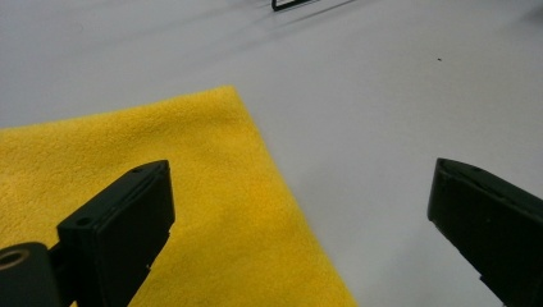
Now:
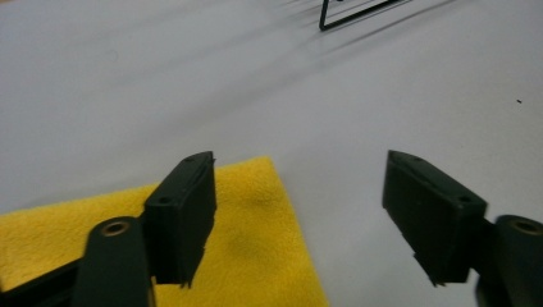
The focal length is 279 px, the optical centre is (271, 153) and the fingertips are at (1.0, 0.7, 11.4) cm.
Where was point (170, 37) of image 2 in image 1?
[134, 14]
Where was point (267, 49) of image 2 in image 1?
[226, 24]
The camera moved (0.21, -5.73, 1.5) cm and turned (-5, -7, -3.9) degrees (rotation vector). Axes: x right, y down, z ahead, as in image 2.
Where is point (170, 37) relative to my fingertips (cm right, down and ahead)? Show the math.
Same point in image 1: (134, 14)
Lens distortion: small
Corrected for the turn = (134, 14) rotated by (5, 7, 3.9) degrees = (179, -18)
Disparity in y = -18 - 37 = -55 px
Pixels from centre = -18 - 153 = -171 px
Depth = (focal length · move down - pixels from centre · move ahead) / disparity = (279 · (-5.73) - (-171) · 1.5) / (-55) = (-1598.67 - (-256.5)) / (-55) = -1342.17 / (-55) = 24.4 cm
Right of the camera = (x - centre x) · depth / focal length = (170 - 271) · 24.4 / 279 = -8.8 cm
Down from the camera = (y - centre y) · depth / focal length = (37 - 153) · 24.4 / 279 = -10.1 cm
Offset = (right, down, depth) - fingertips = (-8.8, -10.1, 24.4) - (1.0, 0.7, 11.4) = (-9.8, -10.8, 13.0) cm
Would closing now pinch that exact spot? no
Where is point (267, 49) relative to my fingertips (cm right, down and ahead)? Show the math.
Same point in image 1: (226, 24)
Lens distortion: small
Corrected for the turn = (226, 24) rotated by (5, 7, 3.9) degrees = (269, -7)
Disparity in y = -7 - 49 = -56 px
Pixels from centre = -7 - 153 = -160 px
Depth = (focal length · move down - pixels from centre · move ahead) / disparity = (279 · (-5.73) - (-160) · 1.5) / (-56) = (-1598.67 - (-240)) / (-56) = -1358.67 / (-56) = 24.3 cm
Right of the camera ≈ -0.4 cm
Down from the camera ≈ -9.2 cm
Offset = (right, down, depth) - fingertips = (-0.4, -9.2, 24.3) - (1.0, 0.7, 11.4) = (-1.4, -9.9, 12.9) cm
Would closing now pinch that exact spot? no
